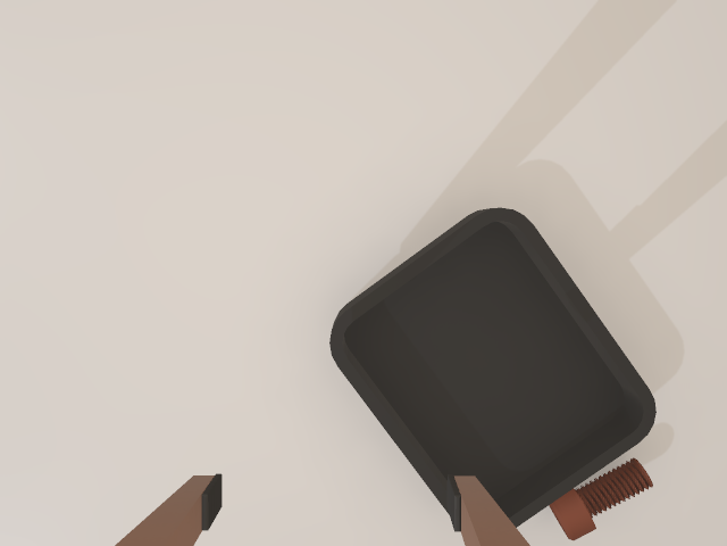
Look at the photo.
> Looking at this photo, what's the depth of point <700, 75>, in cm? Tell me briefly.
21.7 cm or so.
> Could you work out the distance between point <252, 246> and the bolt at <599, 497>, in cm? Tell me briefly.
About 15.8 cm apart.
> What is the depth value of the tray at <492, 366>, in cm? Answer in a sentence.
It's roughly 22.4 cm from the lens.
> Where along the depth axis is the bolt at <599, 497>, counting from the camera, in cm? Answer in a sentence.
That's 21.9 cm.
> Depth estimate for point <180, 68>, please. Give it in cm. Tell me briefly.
Looks like 21.7 cm.
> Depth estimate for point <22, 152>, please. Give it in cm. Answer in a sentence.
I'd say 22.0 cm.
